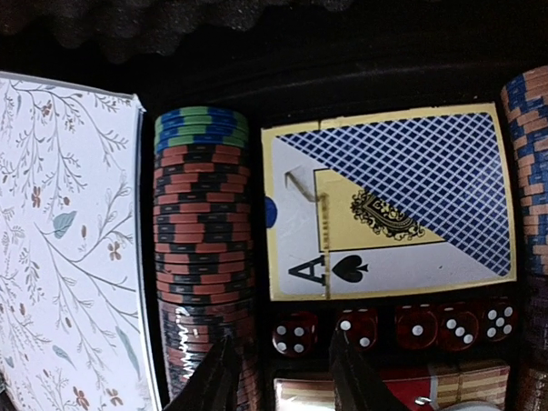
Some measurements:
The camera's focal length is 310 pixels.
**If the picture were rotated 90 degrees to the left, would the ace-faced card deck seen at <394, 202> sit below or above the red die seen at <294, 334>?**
above

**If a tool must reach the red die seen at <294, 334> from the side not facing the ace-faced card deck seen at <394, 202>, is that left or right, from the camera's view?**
left

